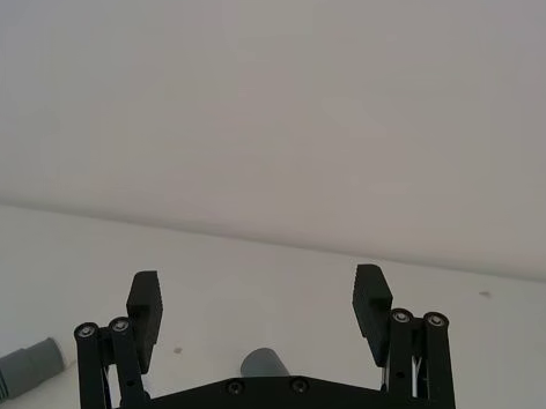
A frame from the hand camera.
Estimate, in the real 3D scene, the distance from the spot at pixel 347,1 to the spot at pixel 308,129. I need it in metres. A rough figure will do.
0.11 m.

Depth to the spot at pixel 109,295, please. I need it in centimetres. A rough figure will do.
42 cm.

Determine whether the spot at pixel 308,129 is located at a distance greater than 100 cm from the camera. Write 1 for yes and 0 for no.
0

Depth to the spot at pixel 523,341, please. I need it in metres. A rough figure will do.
0.37 m.

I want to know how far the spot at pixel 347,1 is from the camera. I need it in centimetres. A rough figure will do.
37 cm.

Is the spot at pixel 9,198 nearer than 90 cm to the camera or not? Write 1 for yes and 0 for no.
1

